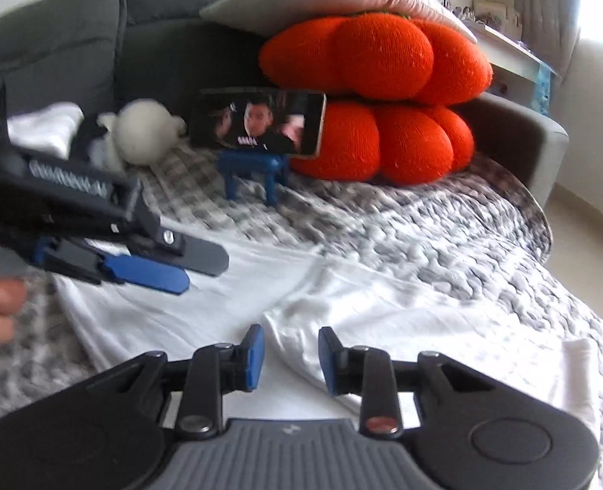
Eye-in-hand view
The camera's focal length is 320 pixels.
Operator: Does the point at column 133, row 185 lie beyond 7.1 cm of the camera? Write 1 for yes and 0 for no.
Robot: 1
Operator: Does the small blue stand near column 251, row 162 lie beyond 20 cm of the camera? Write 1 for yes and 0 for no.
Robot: 1
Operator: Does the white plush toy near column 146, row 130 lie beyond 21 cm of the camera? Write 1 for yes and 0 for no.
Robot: 1
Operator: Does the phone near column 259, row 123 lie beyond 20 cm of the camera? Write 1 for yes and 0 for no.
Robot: 1
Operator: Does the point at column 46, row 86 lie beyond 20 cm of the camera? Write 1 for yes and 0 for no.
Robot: 1
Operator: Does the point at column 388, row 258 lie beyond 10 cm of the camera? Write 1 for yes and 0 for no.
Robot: 1
